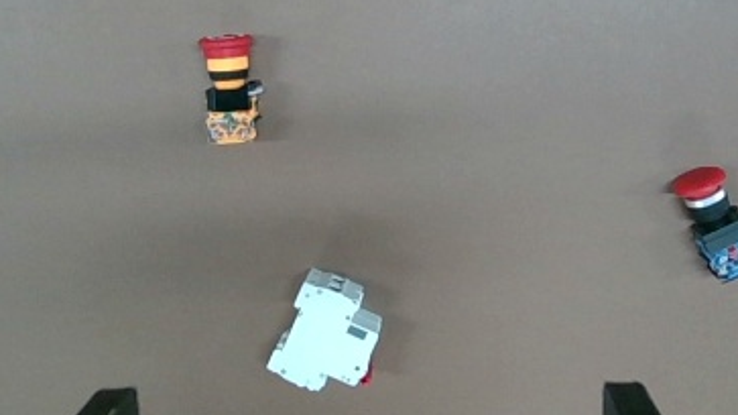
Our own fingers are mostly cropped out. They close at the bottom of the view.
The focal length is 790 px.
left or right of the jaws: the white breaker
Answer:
left
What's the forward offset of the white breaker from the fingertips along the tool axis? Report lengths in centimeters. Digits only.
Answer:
39.3
